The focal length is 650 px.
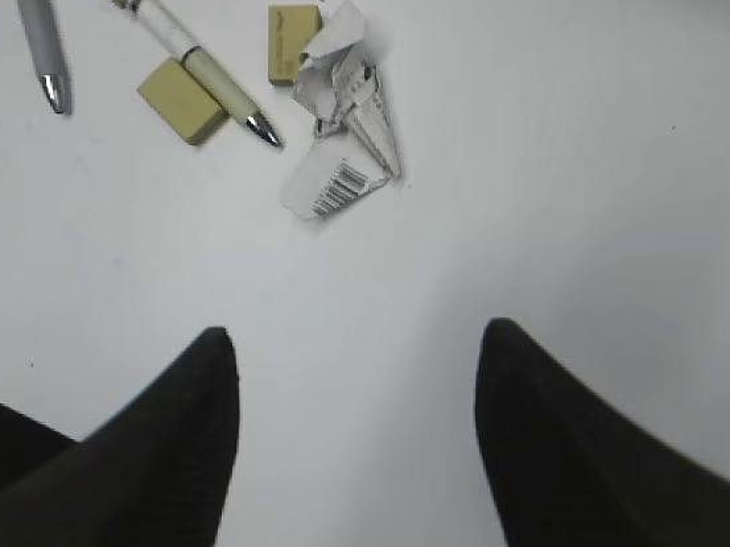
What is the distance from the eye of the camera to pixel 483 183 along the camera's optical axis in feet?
0.901

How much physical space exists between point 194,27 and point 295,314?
13.4 centimetres

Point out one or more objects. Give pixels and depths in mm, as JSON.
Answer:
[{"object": "waste paper", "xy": [342, 112], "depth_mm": 262}]

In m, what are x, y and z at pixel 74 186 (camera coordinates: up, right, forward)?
(0.038, -0.128, 0.286)

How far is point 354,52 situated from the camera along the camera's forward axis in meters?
0.259

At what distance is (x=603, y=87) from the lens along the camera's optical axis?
0.889ft

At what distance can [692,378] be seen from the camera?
0.271 meters

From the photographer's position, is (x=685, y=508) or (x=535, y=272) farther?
(x=535, y=272)

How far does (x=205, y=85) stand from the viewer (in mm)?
272

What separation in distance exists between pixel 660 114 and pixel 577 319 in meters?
0.093

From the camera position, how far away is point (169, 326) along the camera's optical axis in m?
0.285

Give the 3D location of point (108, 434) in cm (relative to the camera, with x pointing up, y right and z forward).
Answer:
(-2.0, -3.2, 8.3)

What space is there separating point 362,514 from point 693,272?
0.563 feet

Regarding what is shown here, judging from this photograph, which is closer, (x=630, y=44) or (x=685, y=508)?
(x=685, y=508)

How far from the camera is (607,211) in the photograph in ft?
0.891

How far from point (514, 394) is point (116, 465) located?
56 mm

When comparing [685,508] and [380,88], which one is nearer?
[685,508]

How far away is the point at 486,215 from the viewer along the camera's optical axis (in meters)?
0.275
